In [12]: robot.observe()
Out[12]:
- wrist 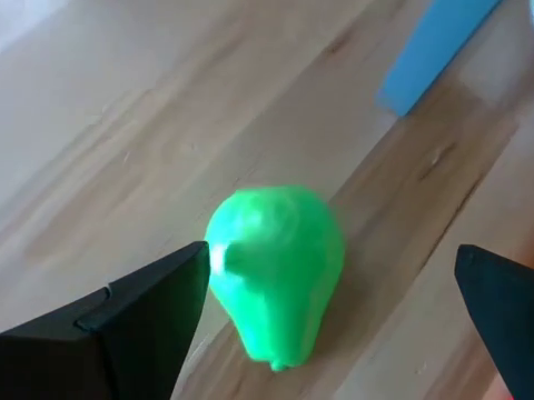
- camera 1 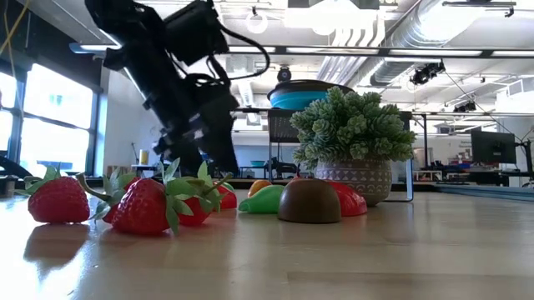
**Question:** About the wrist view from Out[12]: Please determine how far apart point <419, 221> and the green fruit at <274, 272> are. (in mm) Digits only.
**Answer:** 64

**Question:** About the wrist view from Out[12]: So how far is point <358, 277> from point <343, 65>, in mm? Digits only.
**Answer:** 89

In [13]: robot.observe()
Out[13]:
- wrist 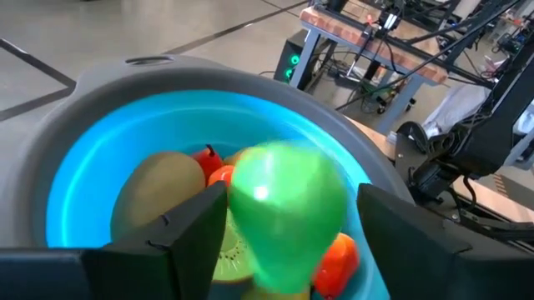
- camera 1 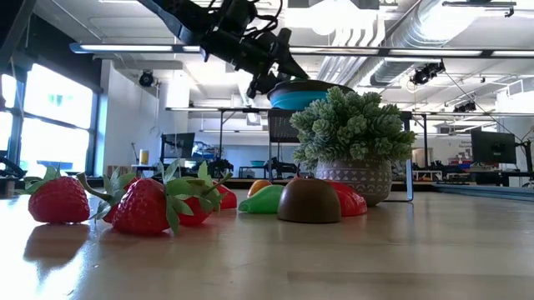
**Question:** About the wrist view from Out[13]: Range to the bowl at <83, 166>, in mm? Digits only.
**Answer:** 140

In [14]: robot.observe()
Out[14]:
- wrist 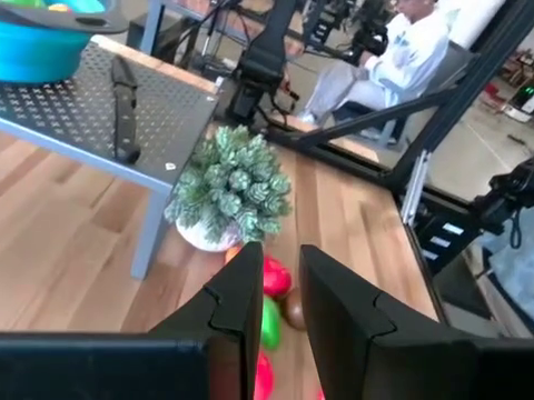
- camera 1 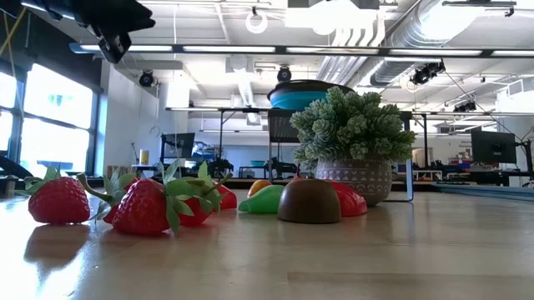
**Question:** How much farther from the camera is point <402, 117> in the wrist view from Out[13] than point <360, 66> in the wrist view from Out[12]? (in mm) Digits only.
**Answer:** 2441

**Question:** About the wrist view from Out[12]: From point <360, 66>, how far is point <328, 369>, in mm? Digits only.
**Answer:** 121

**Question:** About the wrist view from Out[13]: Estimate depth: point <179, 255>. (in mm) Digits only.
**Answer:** 63

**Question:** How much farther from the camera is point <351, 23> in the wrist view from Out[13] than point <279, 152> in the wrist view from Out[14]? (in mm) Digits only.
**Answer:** 646

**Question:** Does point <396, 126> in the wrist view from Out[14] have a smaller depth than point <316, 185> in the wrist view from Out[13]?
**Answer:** Nope.

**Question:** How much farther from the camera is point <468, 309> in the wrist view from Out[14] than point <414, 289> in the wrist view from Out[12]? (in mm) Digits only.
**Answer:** 2030

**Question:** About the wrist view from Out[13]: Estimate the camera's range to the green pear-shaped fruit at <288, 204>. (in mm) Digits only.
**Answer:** 99

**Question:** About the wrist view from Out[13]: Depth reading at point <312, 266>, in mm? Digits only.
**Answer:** 112

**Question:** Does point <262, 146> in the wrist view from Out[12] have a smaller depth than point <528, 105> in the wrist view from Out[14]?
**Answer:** Yep.

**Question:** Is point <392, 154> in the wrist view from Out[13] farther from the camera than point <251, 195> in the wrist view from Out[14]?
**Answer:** Yep.

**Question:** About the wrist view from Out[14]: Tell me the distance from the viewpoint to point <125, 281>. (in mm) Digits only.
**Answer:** 362

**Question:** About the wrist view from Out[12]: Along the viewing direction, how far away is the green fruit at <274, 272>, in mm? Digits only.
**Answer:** 112

